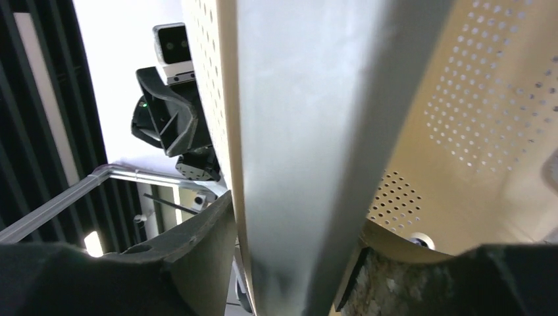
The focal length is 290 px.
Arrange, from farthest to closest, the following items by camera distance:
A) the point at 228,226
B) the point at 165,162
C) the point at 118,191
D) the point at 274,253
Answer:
1. the point at 118,191
2. the point at 165,162
3. the point at 228,226
4. the point at 274,253

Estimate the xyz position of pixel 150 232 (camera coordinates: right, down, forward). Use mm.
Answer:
(-1449, 785, 3119)

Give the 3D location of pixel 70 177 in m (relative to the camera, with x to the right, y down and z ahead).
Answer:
(-1.627, 0.123, 2.163)

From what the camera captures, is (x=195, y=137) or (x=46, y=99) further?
(x=46, y=99)

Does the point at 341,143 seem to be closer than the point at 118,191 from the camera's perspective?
Yes

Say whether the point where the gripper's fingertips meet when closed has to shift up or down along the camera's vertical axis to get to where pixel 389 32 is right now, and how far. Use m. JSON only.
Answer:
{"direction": "up", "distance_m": 0.040}

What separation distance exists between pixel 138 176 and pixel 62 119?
1562 millimetres

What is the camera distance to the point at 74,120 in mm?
2177

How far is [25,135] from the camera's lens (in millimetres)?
1762

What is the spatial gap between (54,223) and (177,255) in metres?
2.667

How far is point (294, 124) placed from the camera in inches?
2.66

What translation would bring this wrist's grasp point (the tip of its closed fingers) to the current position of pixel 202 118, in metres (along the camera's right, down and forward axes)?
(-0.090, -0.068, 0.178)

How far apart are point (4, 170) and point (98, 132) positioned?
77.3 cm

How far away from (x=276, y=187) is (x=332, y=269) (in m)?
0.030

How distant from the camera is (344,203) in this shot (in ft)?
0.228

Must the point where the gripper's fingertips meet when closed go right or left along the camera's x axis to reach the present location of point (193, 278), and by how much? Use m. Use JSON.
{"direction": "left", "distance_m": 0.023}

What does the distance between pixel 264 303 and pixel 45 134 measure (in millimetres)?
2378

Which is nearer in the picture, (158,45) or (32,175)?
(158,45)

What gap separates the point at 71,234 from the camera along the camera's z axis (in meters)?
2.244

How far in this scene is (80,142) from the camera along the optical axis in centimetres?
225.2

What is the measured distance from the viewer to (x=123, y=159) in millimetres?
970

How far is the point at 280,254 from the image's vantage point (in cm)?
9.0

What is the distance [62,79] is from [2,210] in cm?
95.6

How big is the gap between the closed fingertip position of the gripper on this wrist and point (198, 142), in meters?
0.186

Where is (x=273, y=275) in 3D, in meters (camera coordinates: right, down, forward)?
(-0.003, 0.039, 0.096)

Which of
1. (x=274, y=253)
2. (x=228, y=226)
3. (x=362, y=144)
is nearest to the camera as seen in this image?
(x=362, y=144)

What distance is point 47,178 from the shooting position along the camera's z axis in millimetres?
1965
